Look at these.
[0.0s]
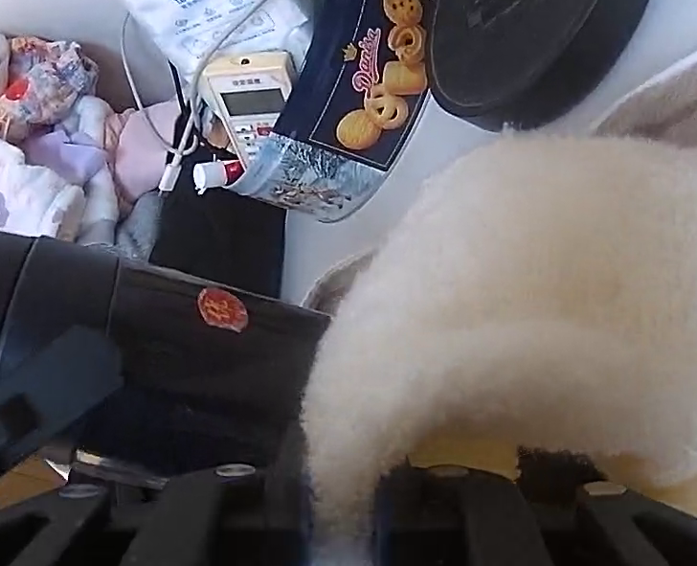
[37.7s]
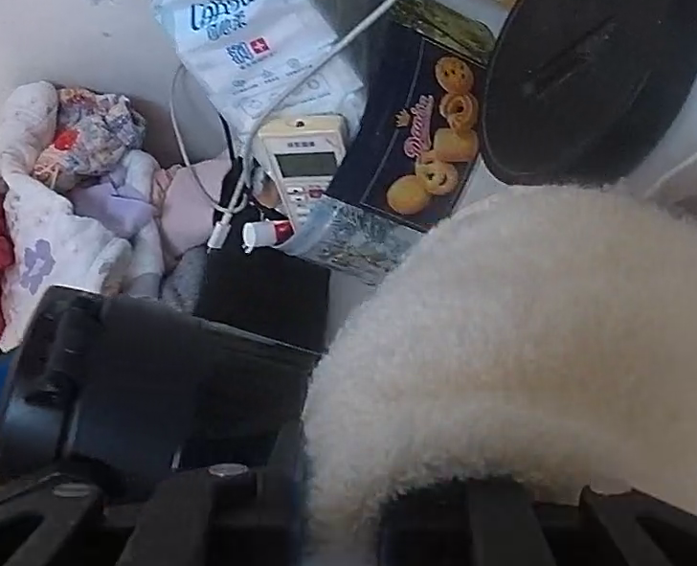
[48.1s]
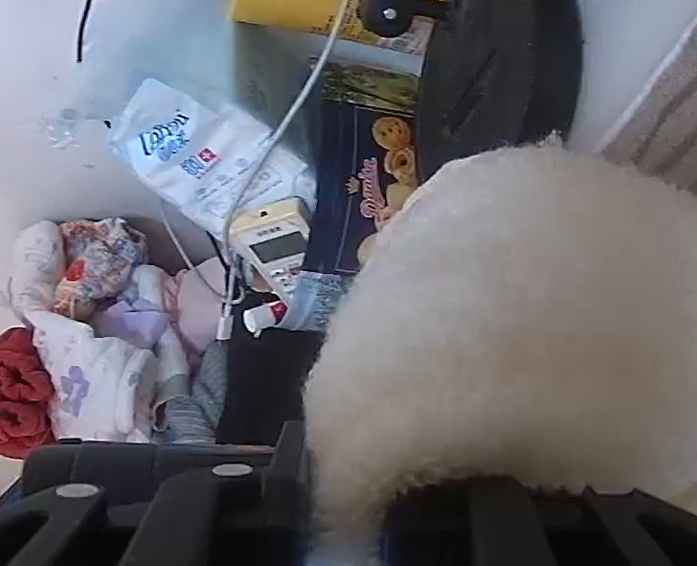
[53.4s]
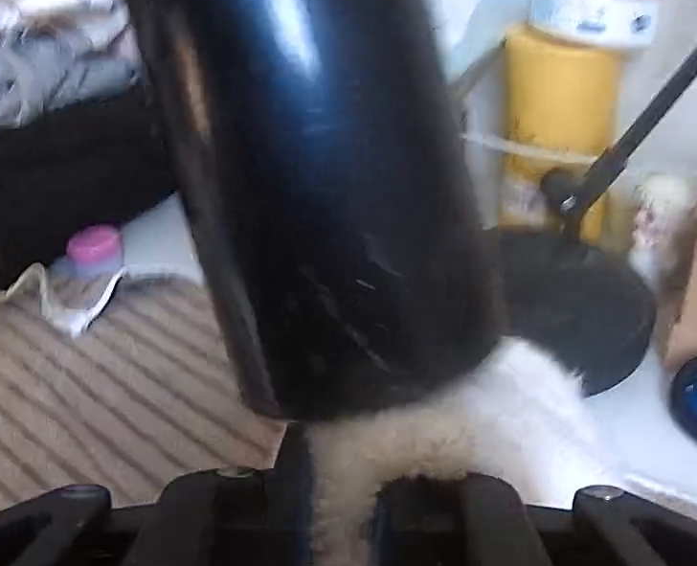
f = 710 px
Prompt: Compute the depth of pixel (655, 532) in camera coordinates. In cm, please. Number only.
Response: 8

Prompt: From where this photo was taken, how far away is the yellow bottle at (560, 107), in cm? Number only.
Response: 45

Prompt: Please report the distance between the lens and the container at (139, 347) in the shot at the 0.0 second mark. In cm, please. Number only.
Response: 16

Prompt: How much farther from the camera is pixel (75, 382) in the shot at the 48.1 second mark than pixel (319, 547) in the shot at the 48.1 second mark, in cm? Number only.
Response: 56

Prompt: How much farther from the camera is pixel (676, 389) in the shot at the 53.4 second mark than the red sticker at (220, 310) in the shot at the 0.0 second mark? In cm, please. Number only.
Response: 18

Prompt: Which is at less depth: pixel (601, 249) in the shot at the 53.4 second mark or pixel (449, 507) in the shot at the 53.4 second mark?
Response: pixel (449, 507) in the shot at the 53.4 second mark

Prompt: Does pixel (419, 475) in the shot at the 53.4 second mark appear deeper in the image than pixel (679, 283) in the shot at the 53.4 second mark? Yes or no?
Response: no

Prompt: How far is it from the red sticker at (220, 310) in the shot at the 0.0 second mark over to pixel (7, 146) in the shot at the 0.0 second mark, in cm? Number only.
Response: 47

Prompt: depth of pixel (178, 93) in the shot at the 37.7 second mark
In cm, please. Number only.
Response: 71

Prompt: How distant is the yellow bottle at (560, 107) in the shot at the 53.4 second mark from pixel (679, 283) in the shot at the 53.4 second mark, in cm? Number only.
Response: 14

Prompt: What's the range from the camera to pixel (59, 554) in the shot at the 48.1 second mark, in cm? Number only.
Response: 7

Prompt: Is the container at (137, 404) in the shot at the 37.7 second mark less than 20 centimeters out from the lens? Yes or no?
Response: yes

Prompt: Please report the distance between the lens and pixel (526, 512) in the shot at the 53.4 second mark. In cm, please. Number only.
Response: 8

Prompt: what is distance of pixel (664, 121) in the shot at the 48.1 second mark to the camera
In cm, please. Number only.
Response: 24

